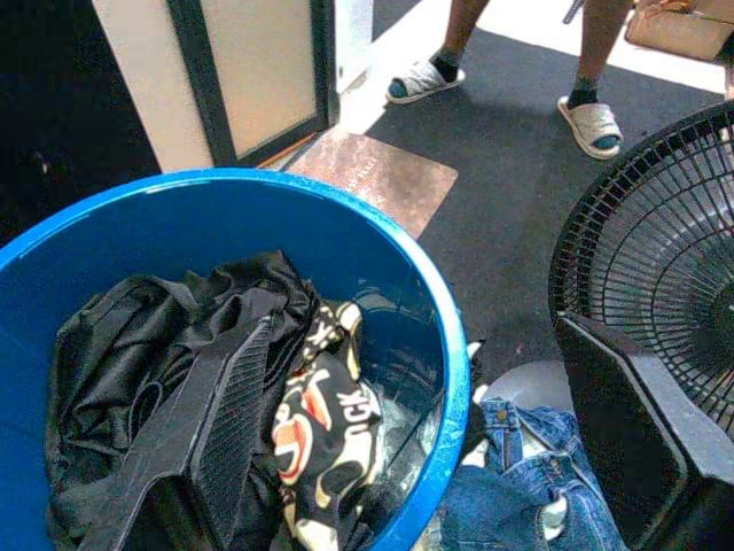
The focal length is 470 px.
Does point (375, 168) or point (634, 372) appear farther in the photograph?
point (375, 168)

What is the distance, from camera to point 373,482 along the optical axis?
32.8 cm

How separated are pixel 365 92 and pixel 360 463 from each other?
118.3 centimetres

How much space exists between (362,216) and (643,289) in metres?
0.25

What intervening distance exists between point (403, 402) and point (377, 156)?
2.868 feet

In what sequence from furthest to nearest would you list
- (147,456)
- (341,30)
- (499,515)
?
(341,30) → (499,515) → (147,456)

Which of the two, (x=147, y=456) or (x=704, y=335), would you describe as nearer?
(x=147, y=456)

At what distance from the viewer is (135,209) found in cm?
33.5

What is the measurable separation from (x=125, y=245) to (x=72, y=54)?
14.8 centimetres

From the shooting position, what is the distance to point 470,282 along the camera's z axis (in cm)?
93.6

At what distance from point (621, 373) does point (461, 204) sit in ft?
3.32

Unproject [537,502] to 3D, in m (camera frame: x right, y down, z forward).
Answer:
(0.217, 0.293, 0.592)

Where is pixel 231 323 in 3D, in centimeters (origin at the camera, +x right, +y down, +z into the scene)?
(-10.1, 3.8, 34.5)

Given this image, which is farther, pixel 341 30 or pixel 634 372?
pixel 341 30

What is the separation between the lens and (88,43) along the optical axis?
13.89 inches

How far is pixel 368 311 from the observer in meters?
0.39

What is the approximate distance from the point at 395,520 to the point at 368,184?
933 mm

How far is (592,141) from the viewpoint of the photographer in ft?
3.86

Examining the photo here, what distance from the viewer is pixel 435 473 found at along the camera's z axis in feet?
0.72

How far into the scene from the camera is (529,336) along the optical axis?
34.38 inches

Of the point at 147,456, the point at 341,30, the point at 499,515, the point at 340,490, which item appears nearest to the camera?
the point at 147,456

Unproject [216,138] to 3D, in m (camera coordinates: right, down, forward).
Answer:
(-0.304, -0.270, 0.936)

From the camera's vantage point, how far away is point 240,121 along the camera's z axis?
97.7 cm
